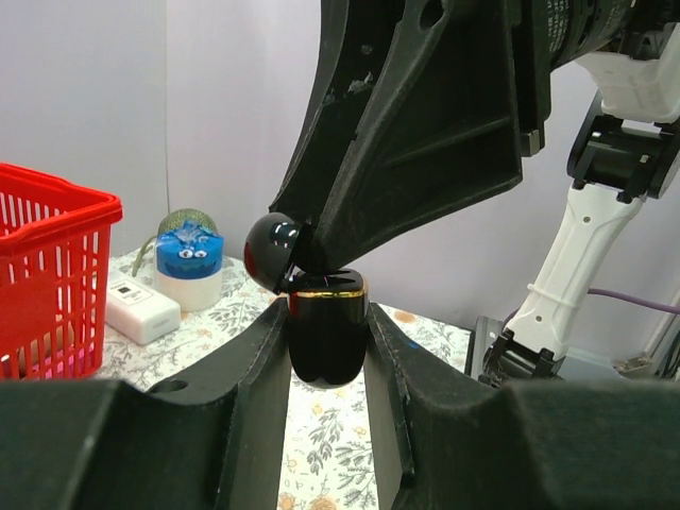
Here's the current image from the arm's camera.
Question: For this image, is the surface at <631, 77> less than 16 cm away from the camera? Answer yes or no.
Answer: No

